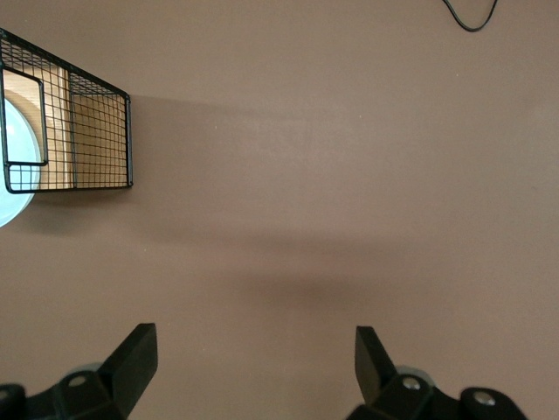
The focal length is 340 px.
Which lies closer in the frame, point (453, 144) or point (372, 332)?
point (372, 332)

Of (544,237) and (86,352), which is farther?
(86,352)

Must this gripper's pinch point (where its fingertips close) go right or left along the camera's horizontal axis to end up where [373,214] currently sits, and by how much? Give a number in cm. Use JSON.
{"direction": "right", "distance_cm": 16.3}

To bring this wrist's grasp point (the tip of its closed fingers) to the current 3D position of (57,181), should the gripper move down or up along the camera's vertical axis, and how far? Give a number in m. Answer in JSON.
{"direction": "up", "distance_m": 0.097}

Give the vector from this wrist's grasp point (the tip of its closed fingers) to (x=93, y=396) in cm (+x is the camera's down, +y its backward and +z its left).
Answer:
(-0.4, 6.4, 4.5)

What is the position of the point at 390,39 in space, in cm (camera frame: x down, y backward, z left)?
(-27.2, -53.2, -17.3)

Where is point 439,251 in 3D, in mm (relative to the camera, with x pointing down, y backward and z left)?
(67, -561, -264)

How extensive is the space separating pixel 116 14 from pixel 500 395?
680 mm

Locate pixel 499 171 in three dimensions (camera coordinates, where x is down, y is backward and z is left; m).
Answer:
(-0.064, -0.543, -0.353)

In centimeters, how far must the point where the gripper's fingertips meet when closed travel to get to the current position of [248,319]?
44.9

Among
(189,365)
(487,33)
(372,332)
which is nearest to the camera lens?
(372,332)

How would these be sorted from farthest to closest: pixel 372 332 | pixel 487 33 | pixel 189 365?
pixel 189 365, pixel 487 33, pixel 372 332

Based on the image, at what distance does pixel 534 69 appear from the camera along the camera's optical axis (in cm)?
52.5

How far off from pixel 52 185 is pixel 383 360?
0.441m

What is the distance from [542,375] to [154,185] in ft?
2.426

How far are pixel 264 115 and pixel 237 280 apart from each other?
283 millimetres

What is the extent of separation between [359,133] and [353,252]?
7.74 inches

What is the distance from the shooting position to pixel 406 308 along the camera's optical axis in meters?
0.573

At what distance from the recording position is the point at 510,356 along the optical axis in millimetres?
572

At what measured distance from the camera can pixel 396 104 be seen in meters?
0.542

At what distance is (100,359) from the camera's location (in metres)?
0.614

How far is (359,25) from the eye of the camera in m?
0.533

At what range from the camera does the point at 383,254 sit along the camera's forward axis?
56.6 centimetres

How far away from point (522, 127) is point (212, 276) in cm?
56.4

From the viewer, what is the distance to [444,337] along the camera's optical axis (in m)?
0.575

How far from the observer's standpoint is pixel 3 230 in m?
0.601

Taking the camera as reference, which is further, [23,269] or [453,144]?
[23,269]
